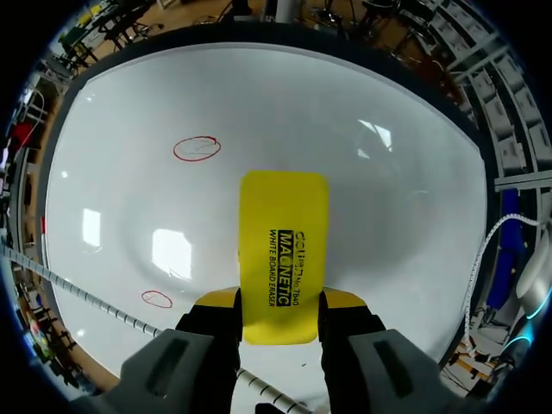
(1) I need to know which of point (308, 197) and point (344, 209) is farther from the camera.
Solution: point (344, 209)
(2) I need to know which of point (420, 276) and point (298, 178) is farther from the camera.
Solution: point (420, 276)
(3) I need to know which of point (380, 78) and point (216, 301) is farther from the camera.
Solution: point (380, 78)
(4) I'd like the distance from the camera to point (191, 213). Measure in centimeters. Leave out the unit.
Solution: 14.5
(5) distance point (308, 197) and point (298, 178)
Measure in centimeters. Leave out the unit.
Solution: 1.1
